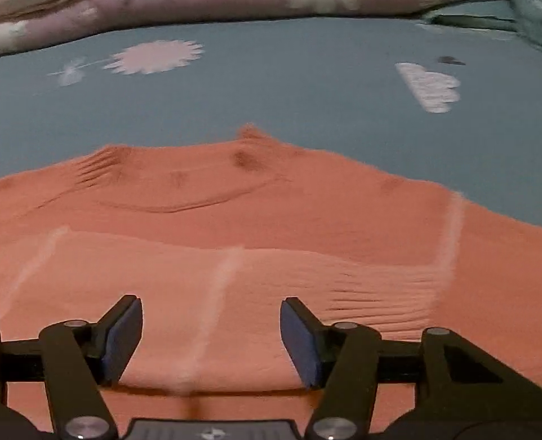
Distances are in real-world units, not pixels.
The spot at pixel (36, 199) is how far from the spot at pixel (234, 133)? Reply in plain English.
Approximately 0.194 metres.
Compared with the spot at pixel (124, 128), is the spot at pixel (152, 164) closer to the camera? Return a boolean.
True
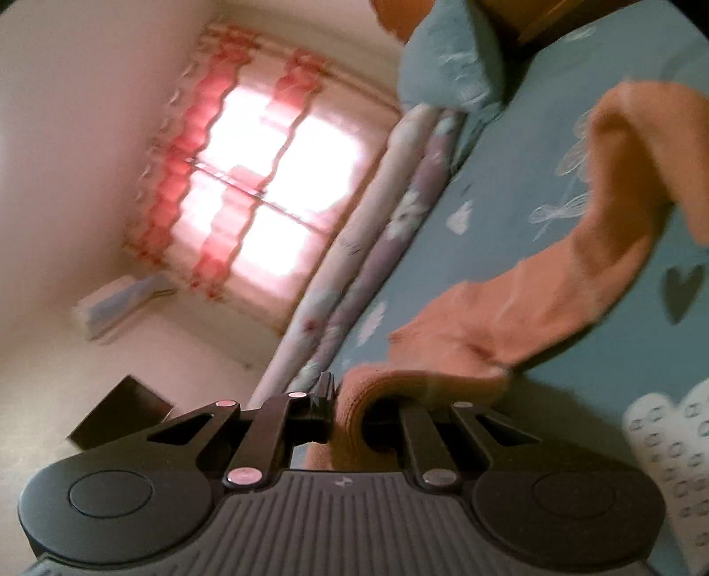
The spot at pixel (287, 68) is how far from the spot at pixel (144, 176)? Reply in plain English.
Approximately 1.573 metres.
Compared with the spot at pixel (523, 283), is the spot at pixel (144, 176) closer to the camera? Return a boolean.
False
